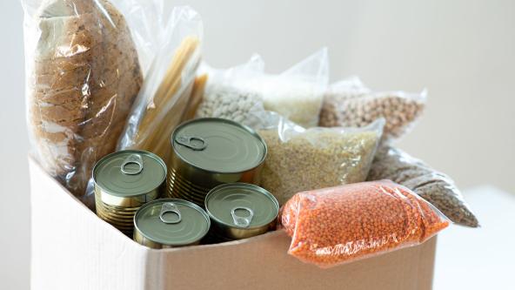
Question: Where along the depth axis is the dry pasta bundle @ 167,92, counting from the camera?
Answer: 1135 mm

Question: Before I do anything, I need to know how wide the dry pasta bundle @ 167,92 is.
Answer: 64 mm

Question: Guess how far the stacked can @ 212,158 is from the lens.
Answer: 1055 mm

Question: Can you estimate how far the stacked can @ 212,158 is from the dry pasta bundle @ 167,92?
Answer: 120 mm

